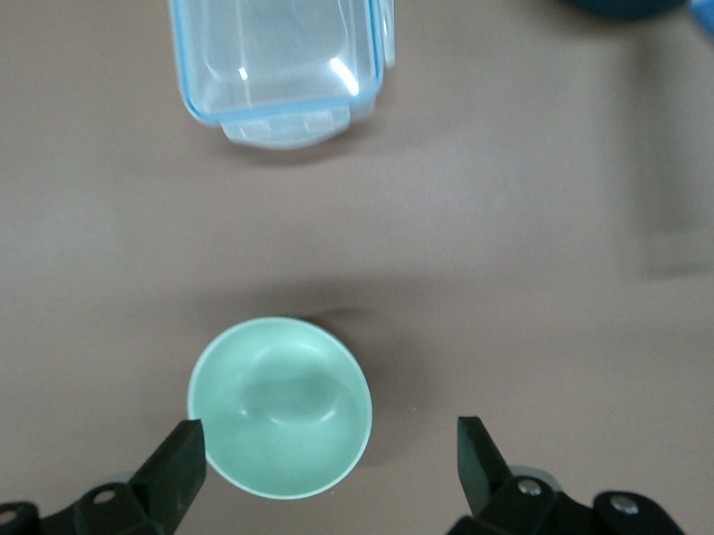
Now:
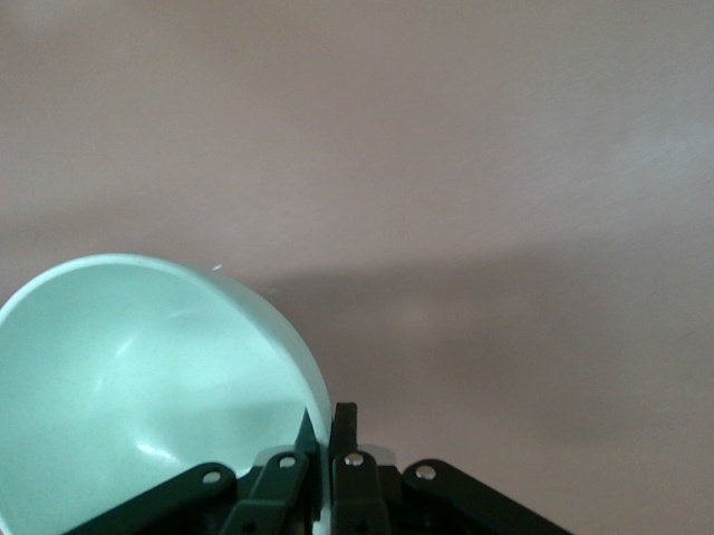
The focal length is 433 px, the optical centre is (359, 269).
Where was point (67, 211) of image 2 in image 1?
out of view
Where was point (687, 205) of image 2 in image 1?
[160, 226]
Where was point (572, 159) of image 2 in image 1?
[87, 189]
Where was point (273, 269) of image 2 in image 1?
out of view
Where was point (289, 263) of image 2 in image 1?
out of view
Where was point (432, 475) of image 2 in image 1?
on the gripper
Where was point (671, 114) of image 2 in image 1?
[145, 161]
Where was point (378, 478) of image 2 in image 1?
on the gripper
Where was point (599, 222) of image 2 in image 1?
[108, 236]
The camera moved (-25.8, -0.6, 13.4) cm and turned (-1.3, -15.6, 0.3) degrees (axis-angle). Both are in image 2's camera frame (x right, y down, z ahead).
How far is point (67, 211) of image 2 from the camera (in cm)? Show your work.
In image 1: out of view, so can't triangulate
Depth ≈ 43.5 cm
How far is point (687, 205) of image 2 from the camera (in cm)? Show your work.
In image 1: (160, 226)
Lens distortion: small
Without the rotation = (160, 226) rotated by (1.3, 15.6, -0.3) degrees = (289, 221)
Parallax in x = 289 - 687 = -398 px
Pixels from centre = 289 - 359 = -70 px
Depth = (focal length * move right - pixels from centre * move ahead) / parallax = (433 * (-25.8) - (-70) * 13.4) / (-398) = (-11171.4 - (-938)) / (-398) = -10233.4 / (-398) = 25.7 cm
